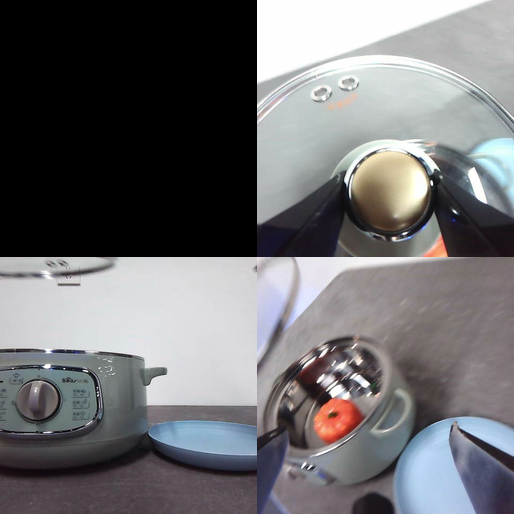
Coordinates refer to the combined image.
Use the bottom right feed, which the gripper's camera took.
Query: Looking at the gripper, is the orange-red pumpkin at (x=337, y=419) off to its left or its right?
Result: Looks like left.
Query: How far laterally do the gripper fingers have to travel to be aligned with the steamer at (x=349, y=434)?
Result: 1.0 inches to the left, more or less.
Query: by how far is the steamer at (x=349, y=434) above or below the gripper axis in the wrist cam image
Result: The steamer at (x=349, y=434) is 4.0 inches down.
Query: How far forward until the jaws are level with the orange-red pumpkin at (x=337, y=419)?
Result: The orange-red pumpkin at (x=337, y=419) is 8.7 inches ahead.
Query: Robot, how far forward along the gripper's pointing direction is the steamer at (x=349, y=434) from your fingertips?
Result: About 6.1 inches.
